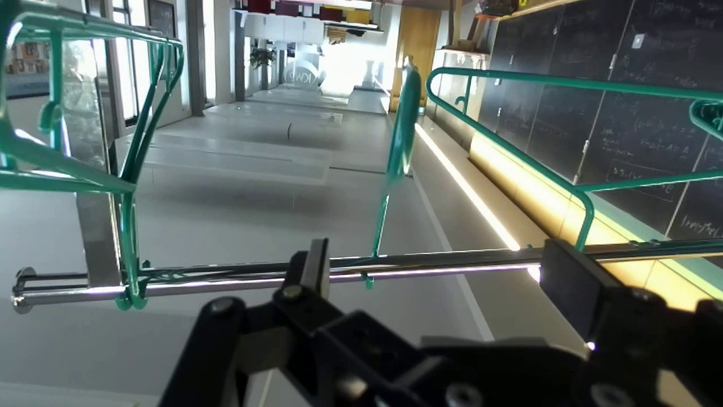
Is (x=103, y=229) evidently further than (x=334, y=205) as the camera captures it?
No

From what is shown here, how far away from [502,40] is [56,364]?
577.2 cm

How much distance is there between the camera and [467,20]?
7067 millimetres

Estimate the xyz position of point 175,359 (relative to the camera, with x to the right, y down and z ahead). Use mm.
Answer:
(-624, 542, 1343)

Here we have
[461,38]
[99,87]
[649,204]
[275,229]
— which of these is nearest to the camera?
[99,87]

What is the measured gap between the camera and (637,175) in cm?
262.1

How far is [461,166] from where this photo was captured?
19.079 ft

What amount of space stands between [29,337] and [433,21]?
8503 mm

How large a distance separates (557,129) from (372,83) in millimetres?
5531

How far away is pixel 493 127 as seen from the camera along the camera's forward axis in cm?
534.1

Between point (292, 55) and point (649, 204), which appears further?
point (292, 55)

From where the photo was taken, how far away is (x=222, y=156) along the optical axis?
3.90 metres

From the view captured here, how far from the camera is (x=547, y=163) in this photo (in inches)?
150.00

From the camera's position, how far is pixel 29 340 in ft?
4.45

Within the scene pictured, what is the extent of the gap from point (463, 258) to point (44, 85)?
17.518ft

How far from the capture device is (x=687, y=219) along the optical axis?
2.22 meters

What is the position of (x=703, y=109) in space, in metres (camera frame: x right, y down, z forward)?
(0.669, -0.180, 0.745)
